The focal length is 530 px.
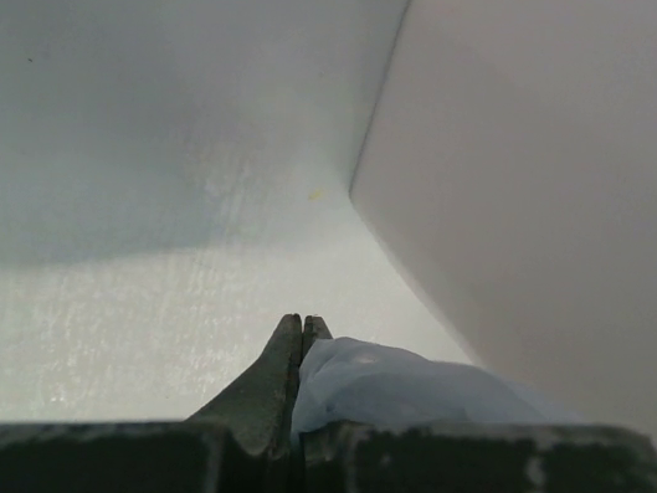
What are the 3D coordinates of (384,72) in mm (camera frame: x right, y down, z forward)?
(16, -50, 155)

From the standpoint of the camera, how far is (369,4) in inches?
5.42

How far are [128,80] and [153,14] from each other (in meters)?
0.014

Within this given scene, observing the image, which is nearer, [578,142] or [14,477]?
[14,477]

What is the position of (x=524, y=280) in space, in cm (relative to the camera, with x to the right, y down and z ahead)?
(4.5, 0.8, 12.5)

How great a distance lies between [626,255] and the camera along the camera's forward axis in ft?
0.356

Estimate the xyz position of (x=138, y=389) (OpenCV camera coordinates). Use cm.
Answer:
(-6.2, 4.6, 16.9)

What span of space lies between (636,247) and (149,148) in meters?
0.106

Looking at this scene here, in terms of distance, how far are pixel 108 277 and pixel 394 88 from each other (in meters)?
0.094

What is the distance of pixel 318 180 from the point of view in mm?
164

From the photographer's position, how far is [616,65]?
0.114 metres

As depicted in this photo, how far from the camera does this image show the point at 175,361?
17.2 centimetres

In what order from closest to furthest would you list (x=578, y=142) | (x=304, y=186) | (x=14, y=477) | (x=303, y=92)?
(x=14, y=477) < (x=578, y=142) < (x=303, y=92) < (x=304, y=186)

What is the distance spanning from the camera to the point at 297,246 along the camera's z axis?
176 millimetres

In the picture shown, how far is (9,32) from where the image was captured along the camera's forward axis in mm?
93

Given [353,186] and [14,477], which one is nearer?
[14,477]

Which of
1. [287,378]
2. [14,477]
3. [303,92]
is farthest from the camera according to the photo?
[303,92]

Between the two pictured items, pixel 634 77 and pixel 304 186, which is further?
pixel 304 186

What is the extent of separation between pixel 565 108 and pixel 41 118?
0.365 ft

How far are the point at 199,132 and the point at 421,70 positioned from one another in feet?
0.206

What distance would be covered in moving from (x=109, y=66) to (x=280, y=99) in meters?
0.044

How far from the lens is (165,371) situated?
0.172 metres

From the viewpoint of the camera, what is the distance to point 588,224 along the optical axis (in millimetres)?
115
